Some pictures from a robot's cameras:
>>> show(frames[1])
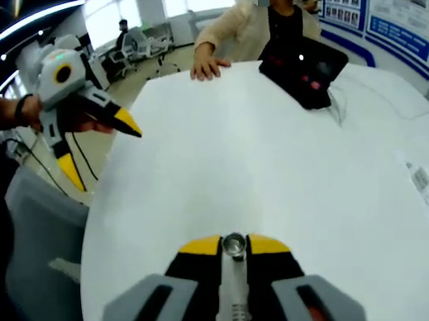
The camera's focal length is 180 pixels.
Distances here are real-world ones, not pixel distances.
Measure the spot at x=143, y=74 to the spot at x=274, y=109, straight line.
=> 325.4cm
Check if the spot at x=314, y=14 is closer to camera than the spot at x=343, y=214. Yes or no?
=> no
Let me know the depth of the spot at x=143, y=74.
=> 279.3cm
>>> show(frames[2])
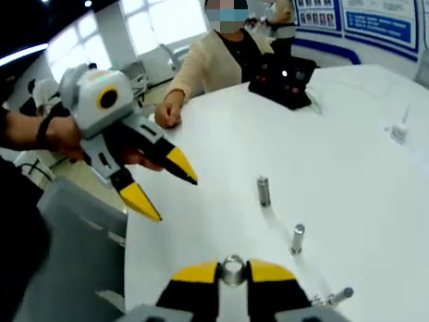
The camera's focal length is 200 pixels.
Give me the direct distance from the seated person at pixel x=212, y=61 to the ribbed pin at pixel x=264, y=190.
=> 64.8cm
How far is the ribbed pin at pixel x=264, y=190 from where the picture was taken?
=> 25.2cm
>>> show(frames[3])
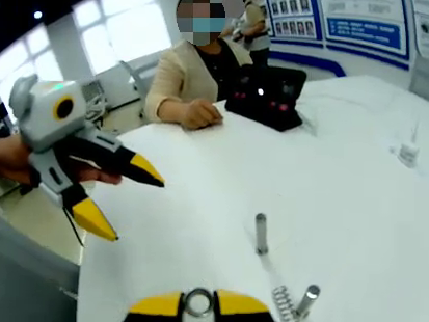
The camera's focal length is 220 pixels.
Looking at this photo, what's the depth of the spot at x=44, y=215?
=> 175.2cm
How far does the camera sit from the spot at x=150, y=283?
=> 21.8cm
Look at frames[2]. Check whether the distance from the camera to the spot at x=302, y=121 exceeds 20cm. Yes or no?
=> yes
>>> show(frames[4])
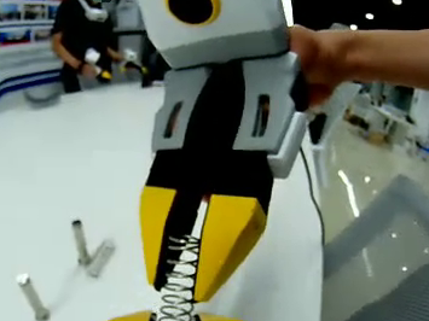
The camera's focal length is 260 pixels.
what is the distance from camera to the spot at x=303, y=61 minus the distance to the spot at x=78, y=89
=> -112.5cm
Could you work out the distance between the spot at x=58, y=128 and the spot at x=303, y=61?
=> 71.9cm
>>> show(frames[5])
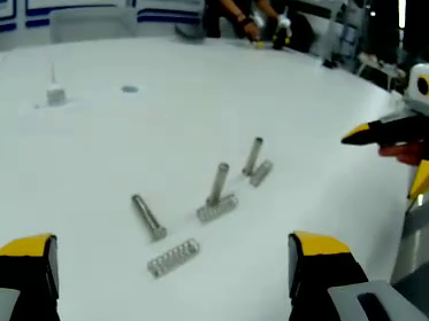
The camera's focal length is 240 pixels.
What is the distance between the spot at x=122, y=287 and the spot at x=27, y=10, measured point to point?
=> 211.4cm
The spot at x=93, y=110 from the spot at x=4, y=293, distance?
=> 40.5cm
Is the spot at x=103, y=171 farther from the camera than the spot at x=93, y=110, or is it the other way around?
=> the spot at x=93, y=110
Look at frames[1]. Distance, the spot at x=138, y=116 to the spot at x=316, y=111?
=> 39.6cm
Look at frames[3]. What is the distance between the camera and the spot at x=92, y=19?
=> 305.9cm
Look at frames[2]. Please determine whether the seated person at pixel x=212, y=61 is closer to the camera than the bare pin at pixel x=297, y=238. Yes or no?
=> no
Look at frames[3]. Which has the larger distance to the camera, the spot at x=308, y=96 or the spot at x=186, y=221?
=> the spot at x=308, y=96
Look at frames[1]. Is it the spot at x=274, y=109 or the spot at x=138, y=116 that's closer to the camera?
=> the spot at x=274, y=109
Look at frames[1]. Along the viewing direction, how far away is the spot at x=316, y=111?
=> 29.4cm
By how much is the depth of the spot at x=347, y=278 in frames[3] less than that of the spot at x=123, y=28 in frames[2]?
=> 299.0cm
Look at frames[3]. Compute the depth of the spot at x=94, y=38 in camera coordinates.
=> 325.6cm
